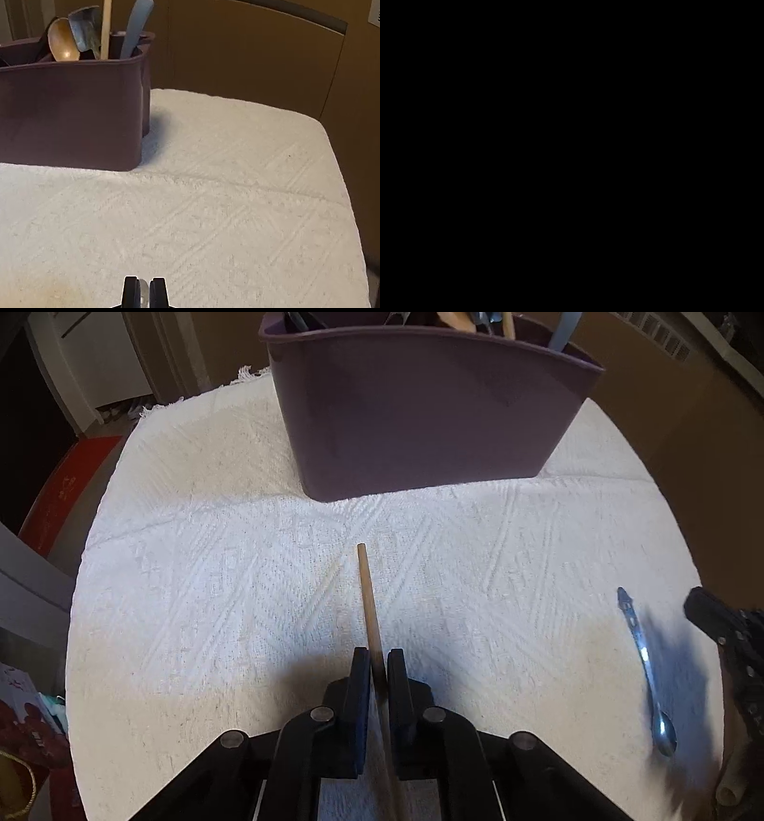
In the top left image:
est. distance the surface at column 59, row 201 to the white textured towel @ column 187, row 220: 10.7 centimeters
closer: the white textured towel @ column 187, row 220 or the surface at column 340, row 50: the white textured towel @ column 187, row 220
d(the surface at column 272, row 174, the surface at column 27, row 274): 23.0 centimeters
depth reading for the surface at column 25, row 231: 19.1 centimeters
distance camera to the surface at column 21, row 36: 88.7 centimeters
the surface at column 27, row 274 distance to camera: 16.2 centimeters
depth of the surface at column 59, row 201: 21.8 centimeters
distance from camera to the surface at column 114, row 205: 22.1 centimeters
